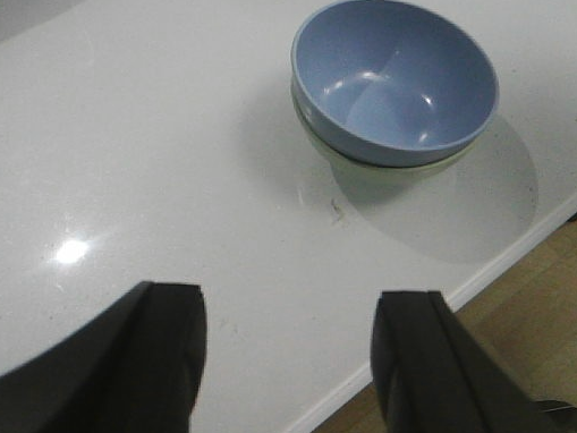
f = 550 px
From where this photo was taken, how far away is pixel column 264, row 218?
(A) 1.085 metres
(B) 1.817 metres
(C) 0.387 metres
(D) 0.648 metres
C
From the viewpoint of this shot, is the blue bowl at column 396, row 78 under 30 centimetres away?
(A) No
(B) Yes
A
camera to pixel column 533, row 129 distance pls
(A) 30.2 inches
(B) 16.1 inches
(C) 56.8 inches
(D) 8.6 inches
B
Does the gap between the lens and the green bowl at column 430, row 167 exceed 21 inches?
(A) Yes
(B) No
B
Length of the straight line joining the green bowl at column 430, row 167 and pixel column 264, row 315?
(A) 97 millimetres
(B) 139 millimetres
B
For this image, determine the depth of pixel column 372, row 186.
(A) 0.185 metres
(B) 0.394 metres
B
